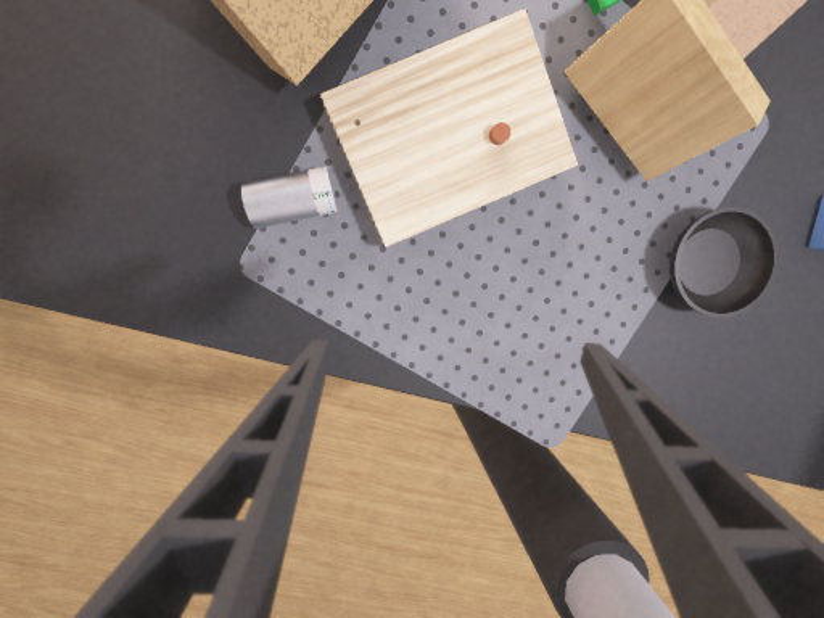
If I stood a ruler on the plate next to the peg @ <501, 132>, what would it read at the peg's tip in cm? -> 0.9
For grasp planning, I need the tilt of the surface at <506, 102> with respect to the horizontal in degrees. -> 0
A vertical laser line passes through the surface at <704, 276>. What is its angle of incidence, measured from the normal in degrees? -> 0
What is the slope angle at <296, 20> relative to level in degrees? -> 45
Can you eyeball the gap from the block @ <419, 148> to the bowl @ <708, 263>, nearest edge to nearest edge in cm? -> 10.3
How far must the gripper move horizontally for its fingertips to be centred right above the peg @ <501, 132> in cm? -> 12.6
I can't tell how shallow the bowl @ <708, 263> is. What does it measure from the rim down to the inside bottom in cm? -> 1.9
